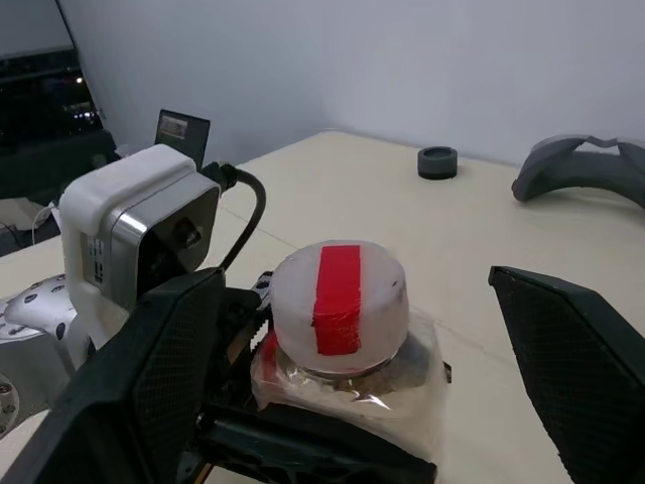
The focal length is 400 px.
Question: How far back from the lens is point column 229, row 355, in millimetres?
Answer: About 142 mm from the camera.

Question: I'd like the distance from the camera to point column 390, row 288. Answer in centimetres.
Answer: That's 9.6 cm.

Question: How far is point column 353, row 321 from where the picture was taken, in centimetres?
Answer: Looks like 9.0 cm.

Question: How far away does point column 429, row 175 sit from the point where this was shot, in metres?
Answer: About 0.620 m from the camera.

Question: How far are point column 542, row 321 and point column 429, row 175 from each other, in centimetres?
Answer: Roughly 56.7 cm.

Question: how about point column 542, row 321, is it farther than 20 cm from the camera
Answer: no

